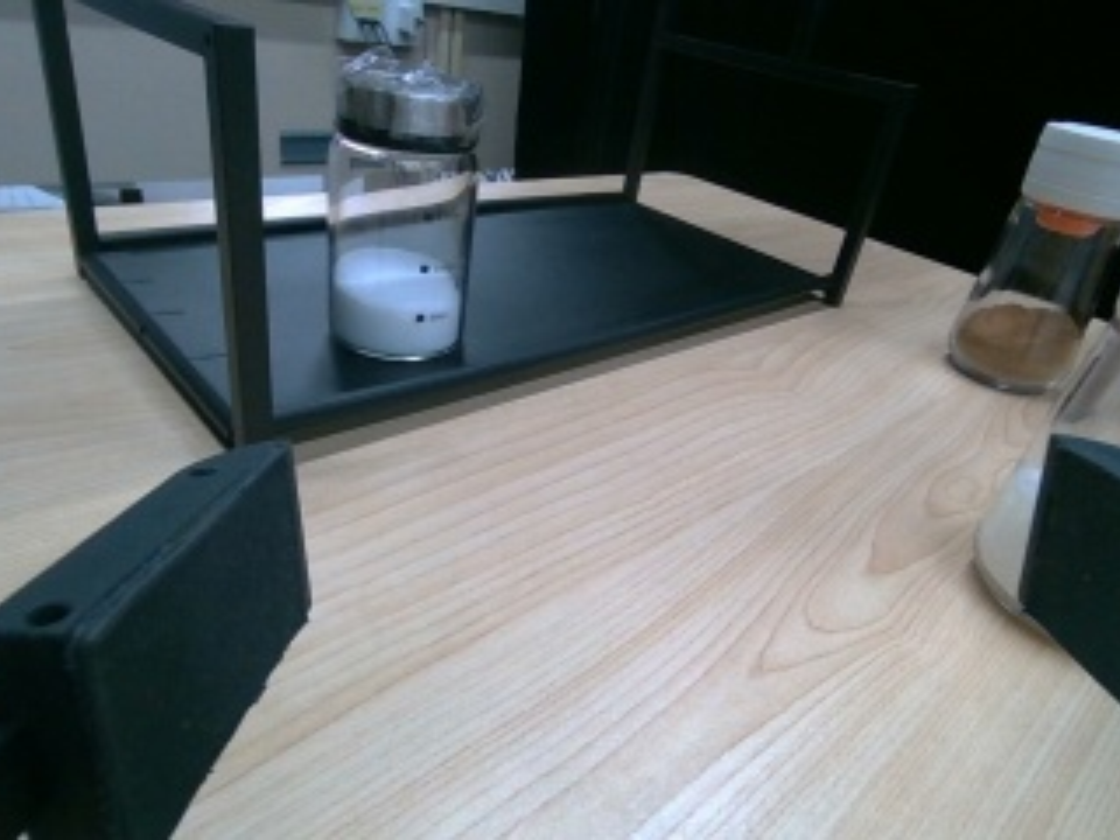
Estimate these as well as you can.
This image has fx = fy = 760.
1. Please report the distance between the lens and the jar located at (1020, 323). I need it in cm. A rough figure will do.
42cm
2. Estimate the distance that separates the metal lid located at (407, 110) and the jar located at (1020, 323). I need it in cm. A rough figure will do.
35cm
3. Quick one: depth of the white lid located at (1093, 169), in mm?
380mm
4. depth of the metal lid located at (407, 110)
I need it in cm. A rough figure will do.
29cm
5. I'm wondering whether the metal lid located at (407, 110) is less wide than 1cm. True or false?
false
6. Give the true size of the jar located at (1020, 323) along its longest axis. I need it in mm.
143mm
